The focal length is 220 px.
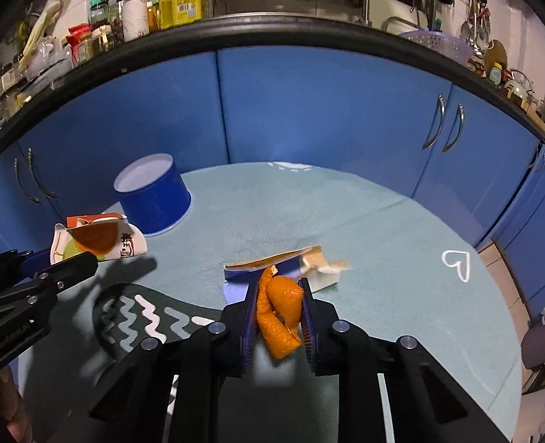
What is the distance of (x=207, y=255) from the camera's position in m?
0.19

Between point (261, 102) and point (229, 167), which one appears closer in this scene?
point (261, 102)

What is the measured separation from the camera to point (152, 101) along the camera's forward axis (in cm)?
21.5

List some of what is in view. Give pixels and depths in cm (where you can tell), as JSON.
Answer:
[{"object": "tabletop", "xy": [369, 229], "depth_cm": 20.7}, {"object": "carton", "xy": [282, 267]}]

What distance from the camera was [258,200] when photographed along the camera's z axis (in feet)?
0.78

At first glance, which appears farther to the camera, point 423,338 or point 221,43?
point 221,43

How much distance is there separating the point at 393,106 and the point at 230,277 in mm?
318

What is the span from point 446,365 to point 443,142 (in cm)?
39.4

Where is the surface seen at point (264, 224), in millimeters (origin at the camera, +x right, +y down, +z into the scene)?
(-7, 3, 213)

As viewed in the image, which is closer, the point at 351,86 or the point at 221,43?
the point at 221,43

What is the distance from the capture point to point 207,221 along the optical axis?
21.7cm

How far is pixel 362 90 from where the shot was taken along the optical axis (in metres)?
0.24

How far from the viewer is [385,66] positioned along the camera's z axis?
0.22 metres

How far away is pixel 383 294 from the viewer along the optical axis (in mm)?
158

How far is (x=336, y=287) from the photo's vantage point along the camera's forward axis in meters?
0.17

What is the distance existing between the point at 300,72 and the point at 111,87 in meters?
0.23

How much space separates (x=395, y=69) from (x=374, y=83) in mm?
43

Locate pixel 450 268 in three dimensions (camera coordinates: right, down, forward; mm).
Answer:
(180, 46, 169)
